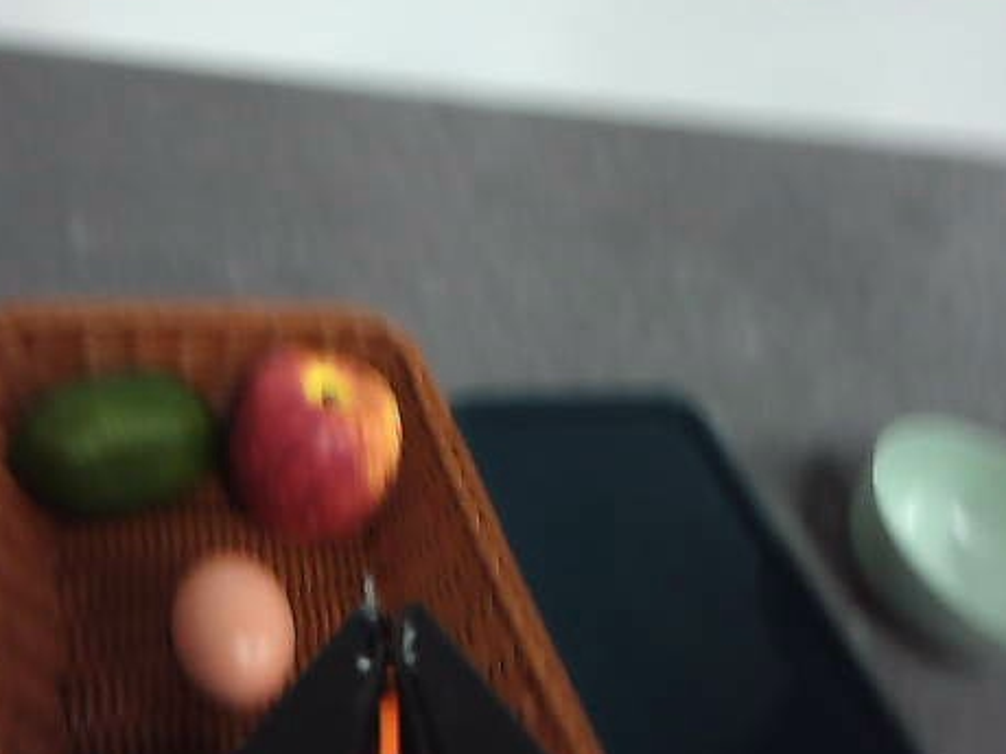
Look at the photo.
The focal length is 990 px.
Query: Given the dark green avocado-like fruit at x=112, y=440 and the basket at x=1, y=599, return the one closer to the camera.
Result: The basket
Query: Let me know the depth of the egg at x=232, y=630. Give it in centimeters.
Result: Around 34.5 cm
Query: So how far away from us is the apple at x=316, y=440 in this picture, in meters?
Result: Around 0.381 m
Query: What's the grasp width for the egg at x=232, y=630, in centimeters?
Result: Around 4.2 cm
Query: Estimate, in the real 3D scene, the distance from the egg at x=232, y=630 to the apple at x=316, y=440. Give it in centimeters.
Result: Around 7.8 cm
